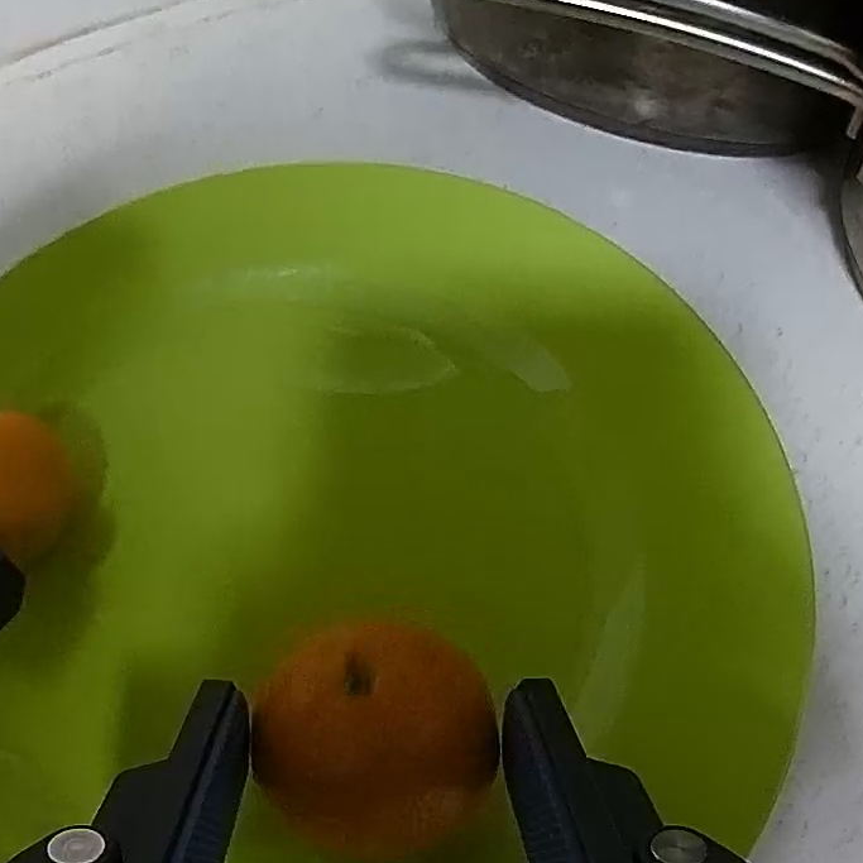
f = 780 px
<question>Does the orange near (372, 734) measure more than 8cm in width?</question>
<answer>No.</answer>
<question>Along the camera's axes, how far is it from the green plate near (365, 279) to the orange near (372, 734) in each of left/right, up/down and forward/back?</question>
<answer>0.2cm right; 8.7cm down; 9.9cm back.</answer>
